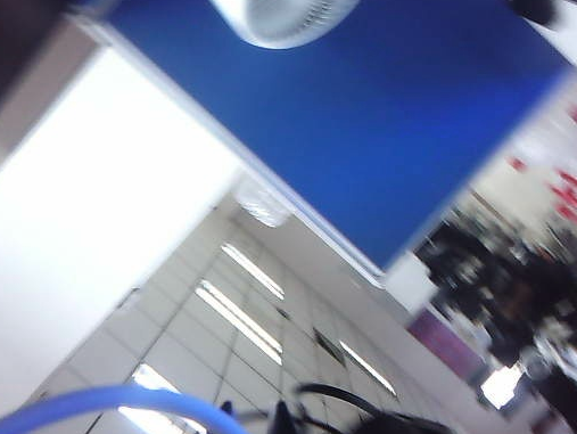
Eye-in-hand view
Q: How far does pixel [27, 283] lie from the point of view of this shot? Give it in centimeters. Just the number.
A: 174
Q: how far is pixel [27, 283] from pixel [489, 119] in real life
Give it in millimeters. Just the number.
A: 1546
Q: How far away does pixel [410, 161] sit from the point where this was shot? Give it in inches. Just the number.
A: 32
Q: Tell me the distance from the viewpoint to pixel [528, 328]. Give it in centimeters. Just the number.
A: 357
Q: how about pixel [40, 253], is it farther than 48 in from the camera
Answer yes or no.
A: Yes
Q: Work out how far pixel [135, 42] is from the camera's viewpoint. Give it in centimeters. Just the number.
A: 80
